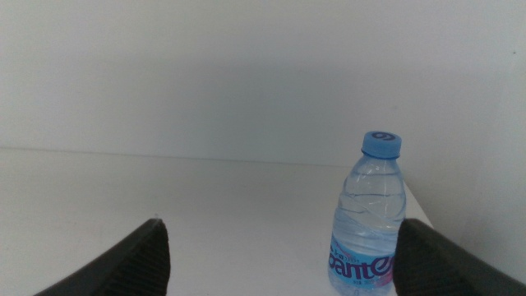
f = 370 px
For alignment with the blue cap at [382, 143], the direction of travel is right.
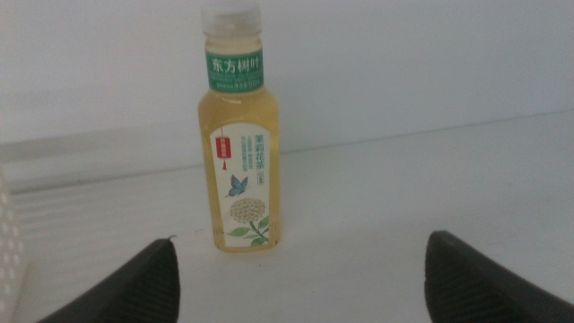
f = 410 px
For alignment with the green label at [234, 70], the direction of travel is left.
